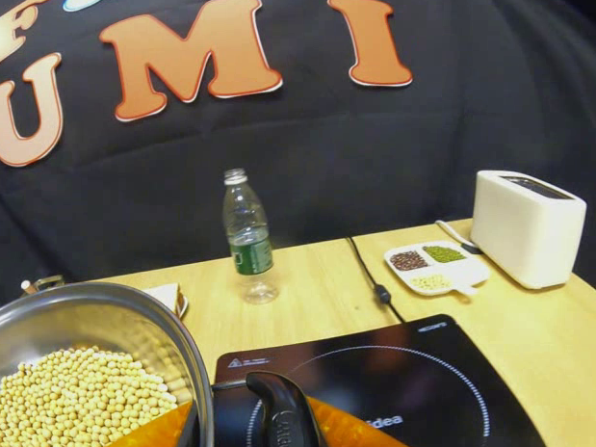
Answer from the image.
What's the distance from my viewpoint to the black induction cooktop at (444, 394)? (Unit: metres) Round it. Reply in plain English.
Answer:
In this image, the depth of the black induction cooktop at (444, 394) is roughly 0.21 meters.
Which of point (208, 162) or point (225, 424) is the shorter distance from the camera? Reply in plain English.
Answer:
From the camera's viewpoint, the closer of point (208, 162) and point (225, 424) is point (225, 424).
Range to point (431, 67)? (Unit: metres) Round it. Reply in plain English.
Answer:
The distance from the camera to point (431, 67) is 0.66 meters.
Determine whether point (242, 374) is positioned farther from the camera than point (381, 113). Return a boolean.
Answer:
false
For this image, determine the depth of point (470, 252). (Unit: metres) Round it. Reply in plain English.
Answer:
The range from the camera to point (470, 252) is 0.56 meters.
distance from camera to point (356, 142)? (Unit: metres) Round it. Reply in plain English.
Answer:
The distance between the lens and point (356, 142) is 0.71 meters.
